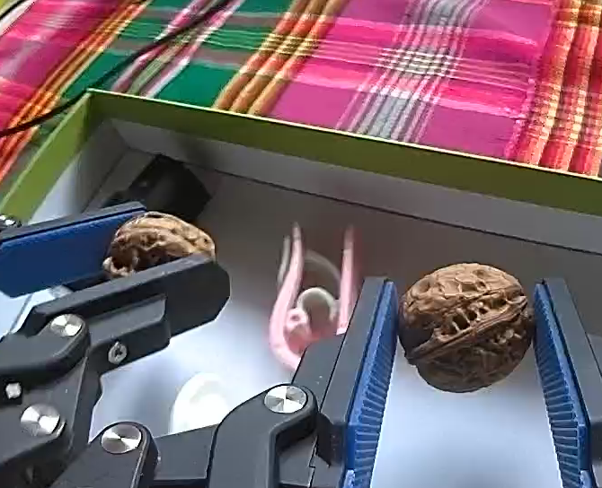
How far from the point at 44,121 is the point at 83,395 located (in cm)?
22.1

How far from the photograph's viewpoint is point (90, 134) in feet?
0.705

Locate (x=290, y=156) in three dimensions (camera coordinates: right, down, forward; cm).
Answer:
(-0.4, -2.8, 17.5)

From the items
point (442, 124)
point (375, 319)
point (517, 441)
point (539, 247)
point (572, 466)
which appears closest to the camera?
point (572, 466)

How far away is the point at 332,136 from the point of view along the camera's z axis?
0.518 ft

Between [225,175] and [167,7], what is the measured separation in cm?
15.6

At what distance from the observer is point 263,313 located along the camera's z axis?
0.172 m

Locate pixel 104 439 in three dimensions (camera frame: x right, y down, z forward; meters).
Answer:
(-0.032, 0.031, 0.080)

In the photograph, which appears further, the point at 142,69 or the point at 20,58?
the point at 20,58

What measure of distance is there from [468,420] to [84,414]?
0.306ft

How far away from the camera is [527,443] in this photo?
0.127 meters

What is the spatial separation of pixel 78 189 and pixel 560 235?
18.3 centimetres

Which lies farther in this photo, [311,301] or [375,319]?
[311,301]

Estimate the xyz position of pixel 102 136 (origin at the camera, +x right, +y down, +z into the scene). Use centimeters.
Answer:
(-8.6, -4.1, 22.1)

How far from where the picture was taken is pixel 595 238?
13.8 cm

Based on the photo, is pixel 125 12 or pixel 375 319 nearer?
pixel 375 319

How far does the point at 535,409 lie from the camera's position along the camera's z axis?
0.130 metres

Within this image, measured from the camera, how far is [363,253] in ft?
0.562

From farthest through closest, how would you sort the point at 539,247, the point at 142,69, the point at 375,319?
the point at 142,69 > the point at 539,247 > the point at 375,319

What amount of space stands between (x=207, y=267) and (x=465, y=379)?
2.61 inches

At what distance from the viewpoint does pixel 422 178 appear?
6.03 inches

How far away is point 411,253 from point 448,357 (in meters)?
0.061

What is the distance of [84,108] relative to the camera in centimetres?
20.8
